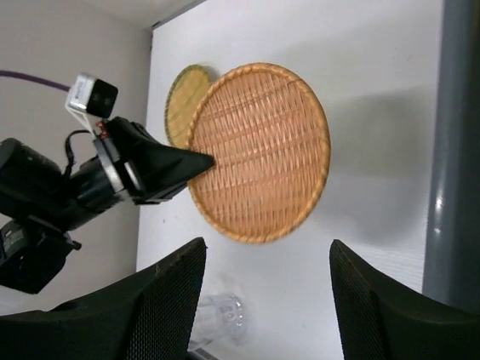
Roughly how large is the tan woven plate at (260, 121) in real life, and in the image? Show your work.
Physical span ≈ 17.0 cm
Opposite edges: (259, 63), (259, 242)
Apparent span = 242 - 63 = 179 px
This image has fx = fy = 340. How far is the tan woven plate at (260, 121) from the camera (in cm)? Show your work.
Depth = focal length * physical span / apparent span = 340 * 17.0 / 179 = 32.3 cm
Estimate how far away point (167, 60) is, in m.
0.78
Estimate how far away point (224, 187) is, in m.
0.36
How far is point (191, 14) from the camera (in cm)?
71.0
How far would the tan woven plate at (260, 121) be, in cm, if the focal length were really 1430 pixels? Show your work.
Depth = focal length * physical span / apparent span = 1430 * 17.0 / 179 = 135.8 cm
